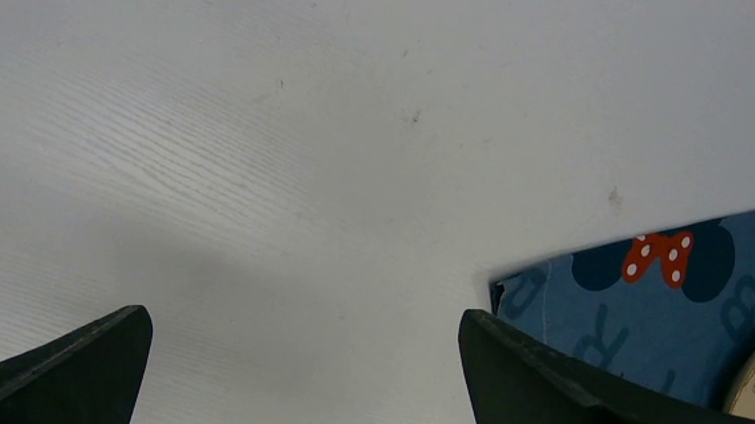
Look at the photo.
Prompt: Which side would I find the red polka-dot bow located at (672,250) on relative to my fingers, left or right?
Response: right

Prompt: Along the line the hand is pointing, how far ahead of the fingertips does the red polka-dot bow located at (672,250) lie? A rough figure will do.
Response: ~21 centimeters

